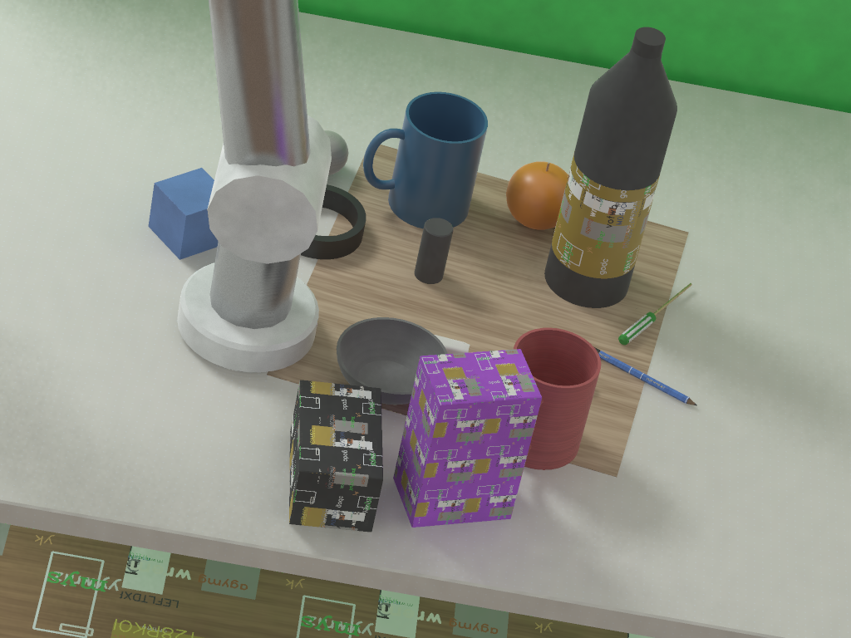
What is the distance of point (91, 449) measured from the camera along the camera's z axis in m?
2.84

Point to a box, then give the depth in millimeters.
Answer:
[336,456], 2787 millimeters

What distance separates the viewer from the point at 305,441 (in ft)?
9.17

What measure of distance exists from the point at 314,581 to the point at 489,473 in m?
1.07

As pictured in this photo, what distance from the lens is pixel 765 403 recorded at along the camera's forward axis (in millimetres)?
3049

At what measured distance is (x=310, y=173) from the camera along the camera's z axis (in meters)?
2.85

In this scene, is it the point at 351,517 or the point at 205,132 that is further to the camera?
the point at 205,132

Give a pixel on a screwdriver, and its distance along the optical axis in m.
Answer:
(645,321), 3.094 m

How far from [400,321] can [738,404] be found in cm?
34.9

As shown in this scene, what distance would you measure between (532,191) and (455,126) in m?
0.11

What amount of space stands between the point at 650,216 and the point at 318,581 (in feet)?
2.73

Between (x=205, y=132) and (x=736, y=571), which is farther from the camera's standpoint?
(x=205, y=132)

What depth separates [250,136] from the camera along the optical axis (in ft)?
9.20

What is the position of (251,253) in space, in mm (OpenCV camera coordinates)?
(-163, -61, 2869)

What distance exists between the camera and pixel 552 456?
2.91 metres

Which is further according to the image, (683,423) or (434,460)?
(683,423)

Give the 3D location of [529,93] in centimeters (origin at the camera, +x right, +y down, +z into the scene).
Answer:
(11.5, -24.9, 337.7)

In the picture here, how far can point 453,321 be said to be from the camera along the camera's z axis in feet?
10.05

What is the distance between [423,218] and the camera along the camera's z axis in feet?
10.36
